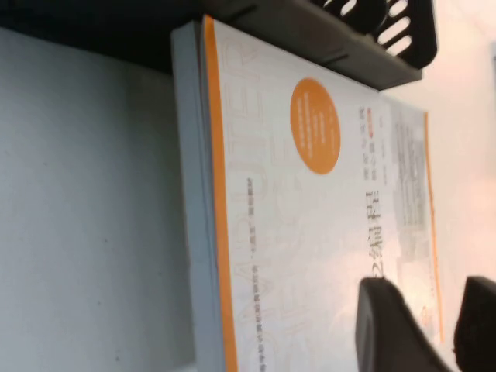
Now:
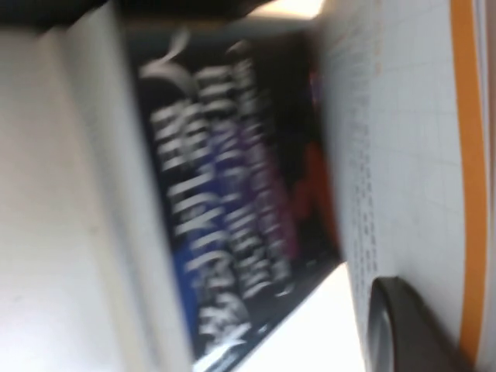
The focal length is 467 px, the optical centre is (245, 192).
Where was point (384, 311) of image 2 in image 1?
on the gripper
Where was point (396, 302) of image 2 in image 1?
on the gripper
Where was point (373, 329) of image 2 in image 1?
on the gripper
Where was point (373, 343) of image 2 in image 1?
on the gripper
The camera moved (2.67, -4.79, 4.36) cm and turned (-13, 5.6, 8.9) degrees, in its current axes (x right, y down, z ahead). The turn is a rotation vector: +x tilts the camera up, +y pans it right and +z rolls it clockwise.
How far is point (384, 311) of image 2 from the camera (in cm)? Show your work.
In image 1: it moves with the camera, so can't triangulate
Depth ≈ 9.7 cm
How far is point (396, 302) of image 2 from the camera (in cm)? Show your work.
In image 1: it moves with the camera, so can't triangulate
Depth ≈ 9.6 cm
